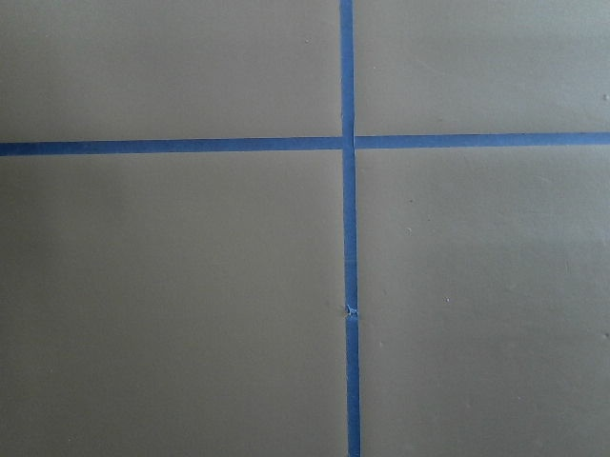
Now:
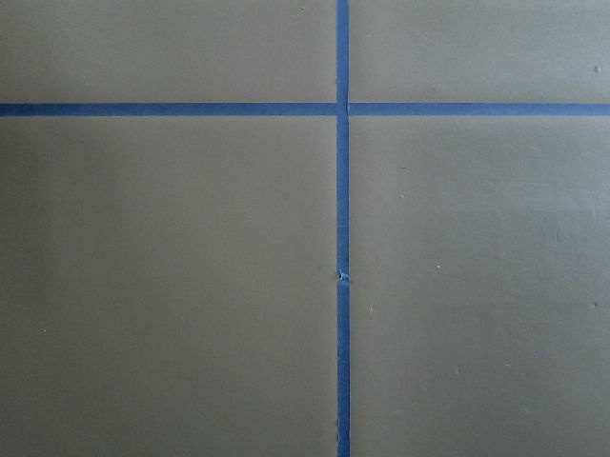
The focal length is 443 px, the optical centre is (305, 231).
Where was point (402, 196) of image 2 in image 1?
[410, 229]
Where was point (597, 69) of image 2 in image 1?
[605, 97]
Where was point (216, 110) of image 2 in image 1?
[221, 146]
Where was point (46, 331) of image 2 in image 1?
[52, 372]
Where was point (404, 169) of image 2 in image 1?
[412, 202]
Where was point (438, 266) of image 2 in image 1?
[448, 299]
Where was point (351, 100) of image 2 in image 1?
[357, 133]
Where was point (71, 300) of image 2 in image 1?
[77, 340]
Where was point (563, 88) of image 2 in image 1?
[572, 117]
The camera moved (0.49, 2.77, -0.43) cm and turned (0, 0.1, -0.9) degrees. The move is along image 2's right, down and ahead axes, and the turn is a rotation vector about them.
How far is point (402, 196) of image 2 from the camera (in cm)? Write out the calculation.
Same point in image 1: (410, 229)
Lens distortion: small
With the camera's turn undone = (410, 229) rotated by (0, -0.1, 0.9) degrees = (409, 231)
Disparity in y = 231 - 196 = 35 px
Pixels from centre = 231 - 231 = 0 px
Depth = (focal length * move down - pixels from centre * move ahead) / disparity = (443 * 2.77 - 0 * (-0.43)) / 35 = (1227.11 - 0) / 35 = 1227.11 / 35 = 35.1 cm
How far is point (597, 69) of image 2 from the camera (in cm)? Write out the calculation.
Same point in image 1: (605, 97)
Lens distortion: small
With the camera's turn undone = (605, 97) rotated by (0, -0.1, 0.9) degrees = (606, 102)
Disparity in y = 102 - 69 = 33 px
Pixels from centre = 102 - 231 = -129 px
Depth = (focal length * move down - pixels from centre * move ahead) / disparity = (443 * 2.77 - (-129) * (-0.43)) / 33 = (1227.11 - 55.47) / 33 = 1171.64 / 33 = 35.5 cm
